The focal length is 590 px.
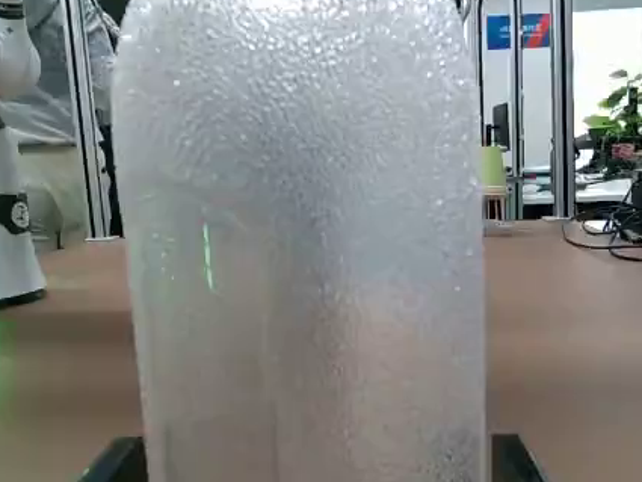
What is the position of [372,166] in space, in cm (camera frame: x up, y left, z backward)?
(1.5, -1.0, -11.8)

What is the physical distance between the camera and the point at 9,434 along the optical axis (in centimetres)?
42.1

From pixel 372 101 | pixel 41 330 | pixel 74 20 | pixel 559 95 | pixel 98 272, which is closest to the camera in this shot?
pixel 372 101

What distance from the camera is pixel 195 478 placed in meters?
0.13

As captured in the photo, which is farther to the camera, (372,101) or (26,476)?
(26,476)

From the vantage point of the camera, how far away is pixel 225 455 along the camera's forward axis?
128 millimetres

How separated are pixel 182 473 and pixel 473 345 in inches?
2.90

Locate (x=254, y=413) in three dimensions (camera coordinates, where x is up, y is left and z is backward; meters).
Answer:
(-0.036, 0.014, -0.125)

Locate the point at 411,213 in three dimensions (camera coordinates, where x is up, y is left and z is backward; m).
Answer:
(0.006, -0.019, -0.123)

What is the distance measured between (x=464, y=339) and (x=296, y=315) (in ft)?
0.14

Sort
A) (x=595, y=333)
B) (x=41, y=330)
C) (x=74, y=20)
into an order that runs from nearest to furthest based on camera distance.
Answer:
1. (x=595, y=333)
2. (x=41, y=330)
3. (x=74, y=20)

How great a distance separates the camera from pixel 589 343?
519 millimetres

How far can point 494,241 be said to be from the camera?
3.671 feet

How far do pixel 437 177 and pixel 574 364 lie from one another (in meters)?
0.41

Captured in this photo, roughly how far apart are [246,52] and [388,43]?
0.03 metres

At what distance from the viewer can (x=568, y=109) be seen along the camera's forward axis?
4.466ft

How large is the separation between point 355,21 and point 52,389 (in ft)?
1.59

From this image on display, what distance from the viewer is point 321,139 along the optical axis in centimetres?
11.4

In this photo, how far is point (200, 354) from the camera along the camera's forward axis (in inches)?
4.94

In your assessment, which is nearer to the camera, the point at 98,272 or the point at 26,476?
the point at 26,476

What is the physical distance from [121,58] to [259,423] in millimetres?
83

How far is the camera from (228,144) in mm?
115
